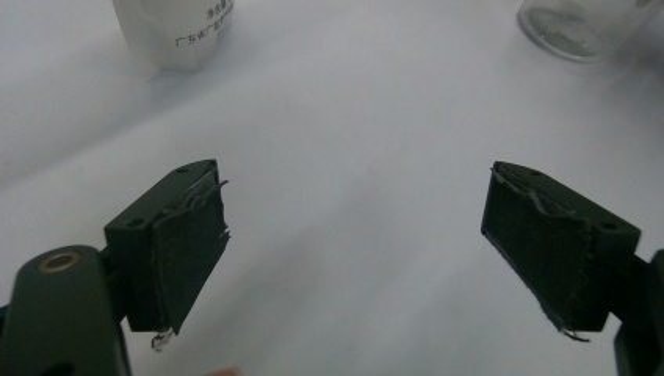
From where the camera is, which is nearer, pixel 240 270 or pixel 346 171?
pixel 240 270

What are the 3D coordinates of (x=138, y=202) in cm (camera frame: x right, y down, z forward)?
(-4.3, 0.3, 7.5)

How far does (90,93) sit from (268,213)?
0.373 ft

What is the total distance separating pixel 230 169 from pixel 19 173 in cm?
8.8

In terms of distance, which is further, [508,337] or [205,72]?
[205,72]

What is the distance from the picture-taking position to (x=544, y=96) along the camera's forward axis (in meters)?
0.231

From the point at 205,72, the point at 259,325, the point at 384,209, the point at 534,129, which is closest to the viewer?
the point at 259,325

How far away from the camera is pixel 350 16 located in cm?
24.0

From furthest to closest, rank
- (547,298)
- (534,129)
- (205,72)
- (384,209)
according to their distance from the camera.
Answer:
(534,129) > (205,72) > (384,209) > (547,298)

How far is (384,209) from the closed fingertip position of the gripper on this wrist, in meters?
0.057

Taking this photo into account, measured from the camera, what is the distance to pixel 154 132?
0.544 ft

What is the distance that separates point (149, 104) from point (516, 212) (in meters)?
0.173

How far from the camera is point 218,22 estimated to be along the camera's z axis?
0.608ft

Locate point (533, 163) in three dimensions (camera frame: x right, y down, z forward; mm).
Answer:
(117, -14, 197)

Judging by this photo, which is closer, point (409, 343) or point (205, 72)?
point (409, 343)

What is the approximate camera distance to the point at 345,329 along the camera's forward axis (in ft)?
0.442

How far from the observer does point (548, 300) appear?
7.9 centimetres

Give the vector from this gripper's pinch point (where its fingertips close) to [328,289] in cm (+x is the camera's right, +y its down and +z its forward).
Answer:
(-1.2, 4.0, 3.0)

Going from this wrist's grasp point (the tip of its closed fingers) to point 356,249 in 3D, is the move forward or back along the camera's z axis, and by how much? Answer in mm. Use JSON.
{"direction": "forward", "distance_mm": 41}

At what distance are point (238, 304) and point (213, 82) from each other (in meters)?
0.122

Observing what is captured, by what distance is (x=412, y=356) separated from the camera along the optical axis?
13.4cm

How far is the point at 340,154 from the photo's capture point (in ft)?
0.583

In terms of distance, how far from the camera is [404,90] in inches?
8.30

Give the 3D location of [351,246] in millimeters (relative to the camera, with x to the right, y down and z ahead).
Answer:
(9, 26, 153)

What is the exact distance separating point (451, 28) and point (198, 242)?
248 mm

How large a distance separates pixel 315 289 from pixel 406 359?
0.045 meters

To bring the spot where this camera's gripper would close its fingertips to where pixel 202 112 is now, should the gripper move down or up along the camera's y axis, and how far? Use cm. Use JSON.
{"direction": "up", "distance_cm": 4.2}
